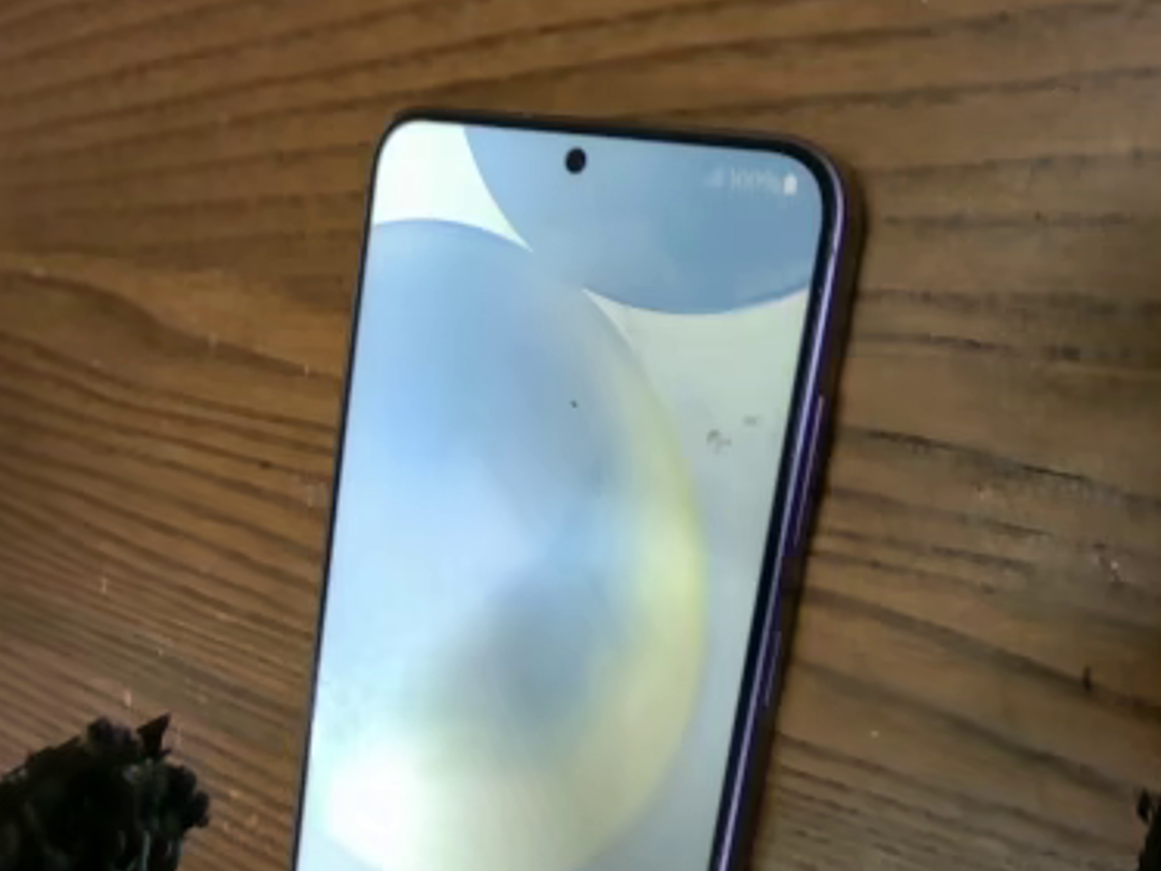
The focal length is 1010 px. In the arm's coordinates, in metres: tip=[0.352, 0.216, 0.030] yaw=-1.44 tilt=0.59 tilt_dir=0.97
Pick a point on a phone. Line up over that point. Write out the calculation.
Phone: at (602, 284)
Where the gripper would land: (804, 678)
Error right in the picture ≈ -0.026 m
Error up in the picture ≈ 0.050 m
Picture right, in the arm's axes = (cos(yaw), sin(yaw)) = (cos(-1.44), sin(-1.44)) = (0.130, -0.991)
Picture up, in the arm's axes = (-sin(yaw), cos(yaw)) = (0.991, 0.130)
Move = error right · picture right + error up · picture up = -0.026 · (0.130, -0.991) + 0.050 · (0.991, 0.130) = (0.046, 0.032) m
Target = tip + move = (0.352, 0.216) + (0.046, 0.032) = (0.398, 0.248) m
Distance to move = √(0.046² + 0.032²) = 0.056 m
Lined up to begin with (within 0.02 m)? 0.056 ≥ 0.02, so no
